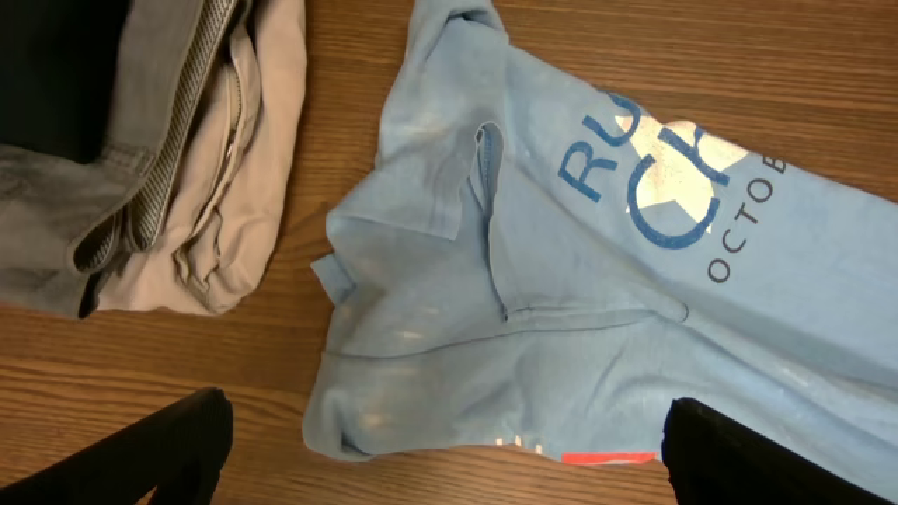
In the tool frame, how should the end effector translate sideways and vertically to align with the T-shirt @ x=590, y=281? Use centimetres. 8.6 right; 6.7 down
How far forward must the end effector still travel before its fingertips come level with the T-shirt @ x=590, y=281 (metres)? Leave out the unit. 0.174
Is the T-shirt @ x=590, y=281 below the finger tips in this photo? no
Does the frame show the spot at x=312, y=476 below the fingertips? yes
